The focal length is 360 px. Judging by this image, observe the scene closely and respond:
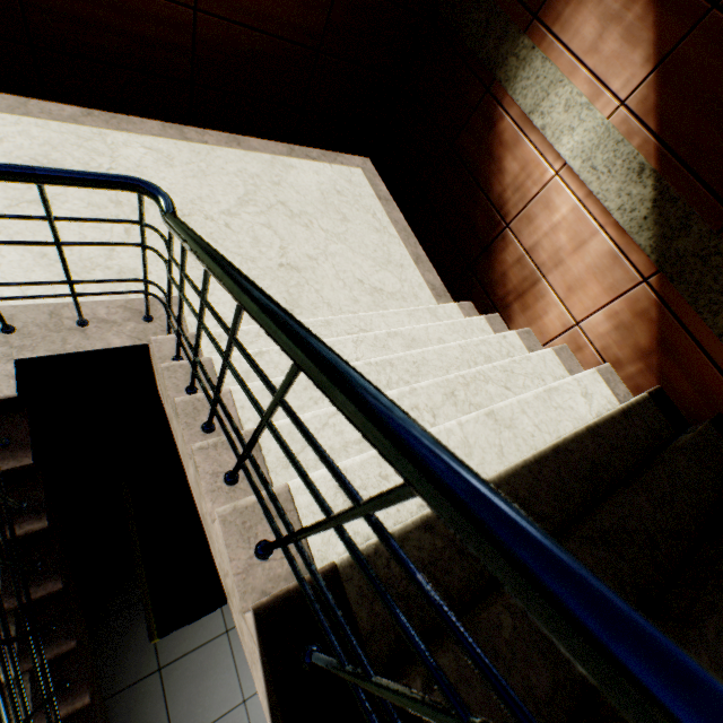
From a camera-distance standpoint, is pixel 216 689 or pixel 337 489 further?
pixel 216 689

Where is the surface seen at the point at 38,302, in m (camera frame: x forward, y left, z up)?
(2.01, 1.79, 0.33)

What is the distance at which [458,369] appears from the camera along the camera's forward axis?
2402mm

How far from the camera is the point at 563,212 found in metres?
2.67

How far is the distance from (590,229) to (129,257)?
10.3ft

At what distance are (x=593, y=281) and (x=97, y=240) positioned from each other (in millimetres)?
3383

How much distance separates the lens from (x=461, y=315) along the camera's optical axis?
10.8 feet

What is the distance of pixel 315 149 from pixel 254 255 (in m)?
1.90

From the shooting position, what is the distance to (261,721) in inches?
112

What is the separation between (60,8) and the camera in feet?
7.69

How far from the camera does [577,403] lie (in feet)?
7.15

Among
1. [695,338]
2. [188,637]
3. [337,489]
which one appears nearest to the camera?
[337,489]

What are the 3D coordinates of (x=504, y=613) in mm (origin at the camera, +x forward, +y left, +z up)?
(963, -381, -673)

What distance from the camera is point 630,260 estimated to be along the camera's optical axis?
7.81ft

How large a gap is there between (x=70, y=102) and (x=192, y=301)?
1971 mm

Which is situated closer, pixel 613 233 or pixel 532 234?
pixel 613 233

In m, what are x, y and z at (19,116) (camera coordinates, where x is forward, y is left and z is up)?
(2.55, 2.41, 1.73)

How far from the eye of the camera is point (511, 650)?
923 mm

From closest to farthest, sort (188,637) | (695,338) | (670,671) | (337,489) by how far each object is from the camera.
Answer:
(670,671) → (337,489) → (695,338) → (188,637)

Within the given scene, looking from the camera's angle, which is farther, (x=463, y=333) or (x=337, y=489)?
(x=463, y=333)

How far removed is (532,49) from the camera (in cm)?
263

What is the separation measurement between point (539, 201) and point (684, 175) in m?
0.87

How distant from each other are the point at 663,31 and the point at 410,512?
299 cm
